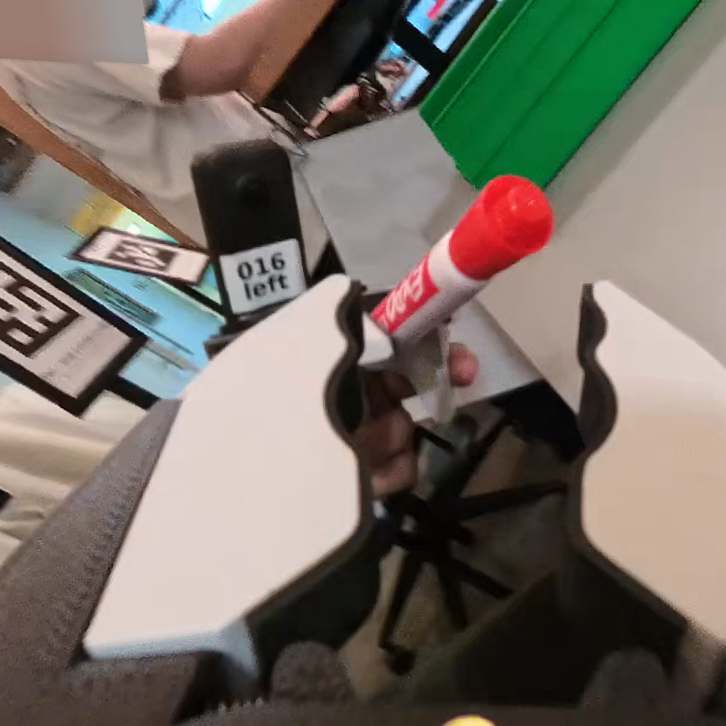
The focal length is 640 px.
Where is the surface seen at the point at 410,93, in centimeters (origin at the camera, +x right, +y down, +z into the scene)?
(16.2, -84.4, 191.6)

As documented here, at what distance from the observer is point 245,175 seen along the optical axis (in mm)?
308

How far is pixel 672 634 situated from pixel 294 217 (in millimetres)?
289

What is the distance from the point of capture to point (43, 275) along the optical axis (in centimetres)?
101.3

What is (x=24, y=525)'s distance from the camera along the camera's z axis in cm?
120.2

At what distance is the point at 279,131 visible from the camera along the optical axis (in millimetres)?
834

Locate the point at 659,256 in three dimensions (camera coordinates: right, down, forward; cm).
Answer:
(14.6, -5.3, 28.7)

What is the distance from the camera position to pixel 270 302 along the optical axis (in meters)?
0.339

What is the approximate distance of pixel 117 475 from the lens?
8.8 centimetres

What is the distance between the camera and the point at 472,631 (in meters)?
0.289

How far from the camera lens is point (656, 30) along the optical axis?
1.411ft

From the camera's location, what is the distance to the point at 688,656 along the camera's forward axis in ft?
0.204

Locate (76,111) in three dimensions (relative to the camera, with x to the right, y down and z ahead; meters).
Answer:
(-0.423, -0.393, 1.043)
